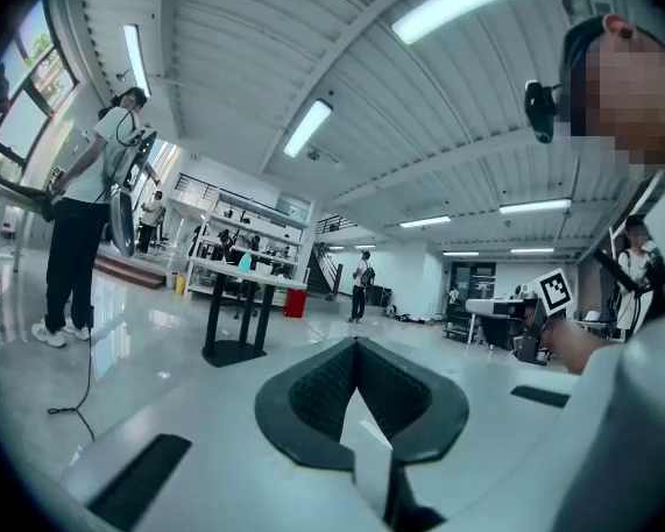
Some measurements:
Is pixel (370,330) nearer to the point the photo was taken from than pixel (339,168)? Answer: no
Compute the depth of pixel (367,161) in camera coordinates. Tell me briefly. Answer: I'd say 2.59m.
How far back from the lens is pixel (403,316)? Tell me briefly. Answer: 5.12m from the camera.
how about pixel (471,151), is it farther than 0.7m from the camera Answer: yes
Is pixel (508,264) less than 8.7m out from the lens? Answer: yes
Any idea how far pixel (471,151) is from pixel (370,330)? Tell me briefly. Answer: Looks like 3.49m.
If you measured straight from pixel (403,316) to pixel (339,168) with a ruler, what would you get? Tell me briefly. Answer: Somewhere around 4.57m.
